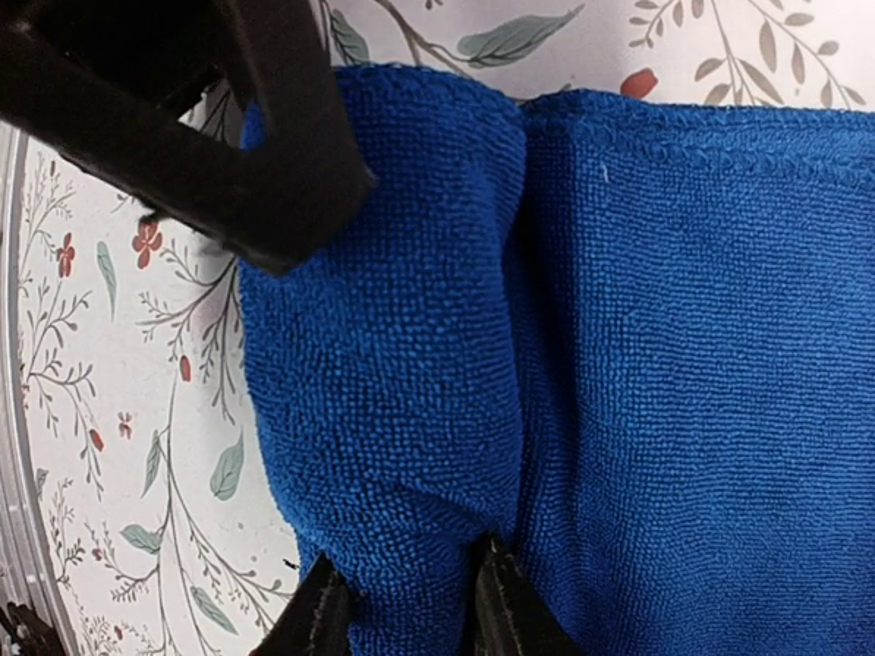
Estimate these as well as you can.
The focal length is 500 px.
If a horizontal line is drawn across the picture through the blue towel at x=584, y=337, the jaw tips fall below it.
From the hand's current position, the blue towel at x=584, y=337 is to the right.
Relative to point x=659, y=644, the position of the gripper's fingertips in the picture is higher.
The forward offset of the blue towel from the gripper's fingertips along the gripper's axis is 0.020 meters.
